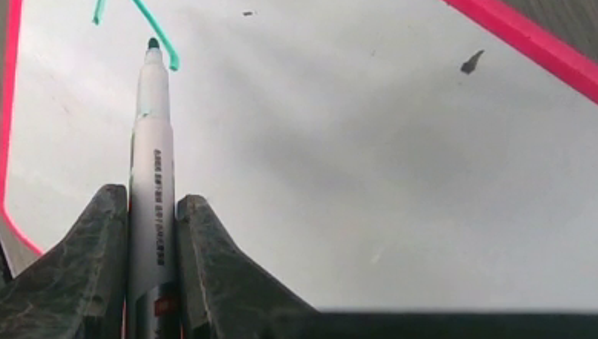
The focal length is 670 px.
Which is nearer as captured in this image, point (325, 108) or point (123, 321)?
point (123, 321)

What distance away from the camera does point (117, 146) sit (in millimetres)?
266

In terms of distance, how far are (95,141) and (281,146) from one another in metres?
0.10

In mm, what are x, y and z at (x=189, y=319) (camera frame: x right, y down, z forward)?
(-15, 20, 88)

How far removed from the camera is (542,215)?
182 millimetres

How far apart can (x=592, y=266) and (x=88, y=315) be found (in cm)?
14.2

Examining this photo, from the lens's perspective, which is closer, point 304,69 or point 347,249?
point 304,69

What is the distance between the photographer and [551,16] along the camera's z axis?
0.40 m

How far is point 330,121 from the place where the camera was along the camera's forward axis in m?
0.20

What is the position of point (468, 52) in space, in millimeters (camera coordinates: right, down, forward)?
(39, -28, 164)

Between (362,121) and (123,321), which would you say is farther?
(362,121)

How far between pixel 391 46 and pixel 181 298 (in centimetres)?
9.3

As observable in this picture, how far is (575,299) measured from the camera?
189 mm

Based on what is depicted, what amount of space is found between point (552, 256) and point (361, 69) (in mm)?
69

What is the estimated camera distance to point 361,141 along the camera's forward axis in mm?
199

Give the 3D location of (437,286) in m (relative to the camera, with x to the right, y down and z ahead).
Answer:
(0.041, 0.035, 0.218)

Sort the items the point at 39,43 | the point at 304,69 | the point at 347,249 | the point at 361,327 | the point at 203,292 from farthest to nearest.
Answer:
the point at 39,43 → the point at 347,249 → the point at 304,69 → the point at 203,292 → the point at 361,327

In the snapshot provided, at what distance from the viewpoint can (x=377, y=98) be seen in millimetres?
186

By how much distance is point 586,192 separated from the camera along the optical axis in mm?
172

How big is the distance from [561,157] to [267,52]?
80 millimetres

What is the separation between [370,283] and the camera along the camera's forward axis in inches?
9.19

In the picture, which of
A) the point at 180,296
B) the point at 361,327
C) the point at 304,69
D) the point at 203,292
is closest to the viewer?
the point at 361,327

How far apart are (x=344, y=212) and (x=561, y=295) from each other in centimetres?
6.4
